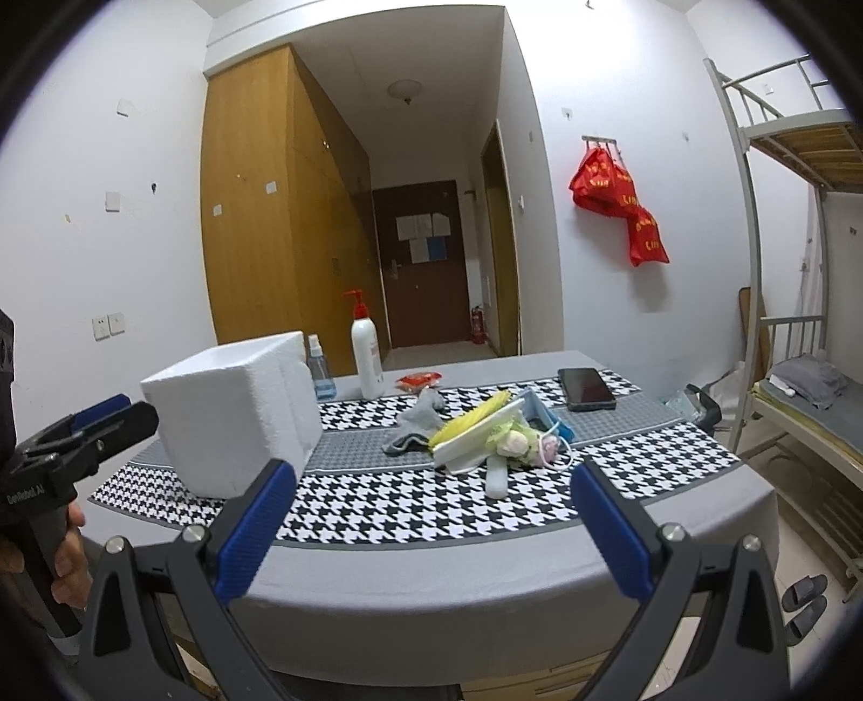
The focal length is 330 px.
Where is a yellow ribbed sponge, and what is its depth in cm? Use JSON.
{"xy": [475, 415], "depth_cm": 37.8}
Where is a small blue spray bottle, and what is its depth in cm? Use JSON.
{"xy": [319, 367], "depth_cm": 62.6}
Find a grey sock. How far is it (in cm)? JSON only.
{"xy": [415, 425], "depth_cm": 45.8}
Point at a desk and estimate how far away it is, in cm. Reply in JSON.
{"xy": [485, 549], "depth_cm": 24.5}
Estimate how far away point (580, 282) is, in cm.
141.9
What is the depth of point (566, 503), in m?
0.28
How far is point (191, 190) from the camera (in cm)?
128.1
